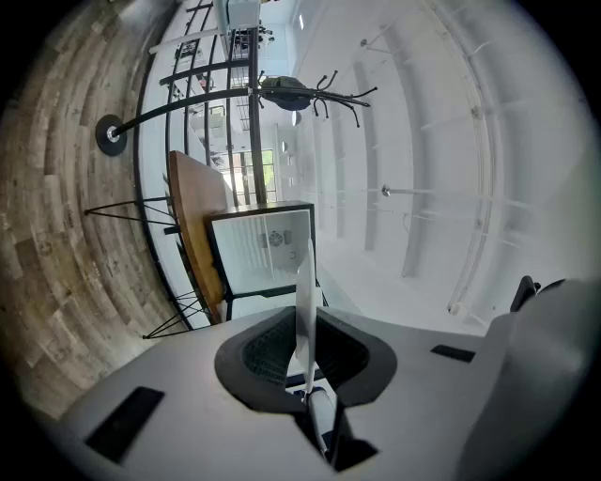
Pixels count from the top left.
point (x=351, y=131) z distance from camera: 152.8 in.
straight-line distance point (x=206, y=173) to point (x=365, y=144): 178.2 in.
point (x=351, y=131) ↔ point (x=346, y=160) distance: 38.2 in.
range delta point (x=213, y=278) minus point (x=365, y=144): -114.5 in.
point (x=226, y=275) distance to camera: 29.0 in.
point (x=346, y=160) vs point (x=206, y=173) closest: Point (x=206, y=173).
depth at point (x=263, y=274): 35.5 in.
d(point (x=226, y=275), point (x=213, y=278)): 3.5 in.
